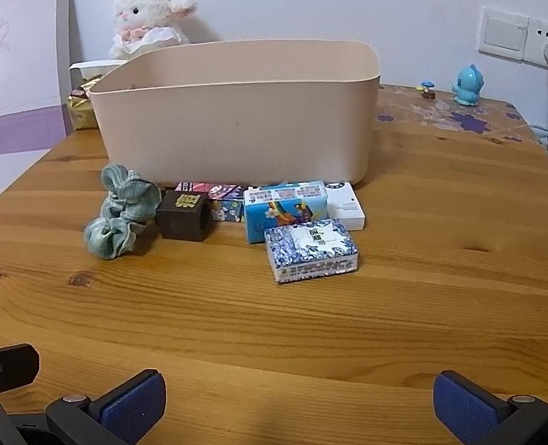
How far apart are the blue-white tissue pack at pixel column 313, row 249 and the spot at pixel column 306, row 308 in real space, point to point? 4.5 cm
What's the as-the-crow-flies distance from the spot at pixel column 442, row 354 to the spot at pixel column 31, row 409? 28.2 cm
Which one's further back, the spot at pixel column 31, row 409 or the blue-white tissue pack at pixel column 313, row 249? the blue-white tissue pack at pixel column 313, row 249
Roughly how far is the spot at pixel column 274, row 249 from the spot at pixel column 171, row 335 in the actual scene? 10.1 cm
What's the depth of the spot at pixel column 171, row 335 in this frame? 28.4 cm
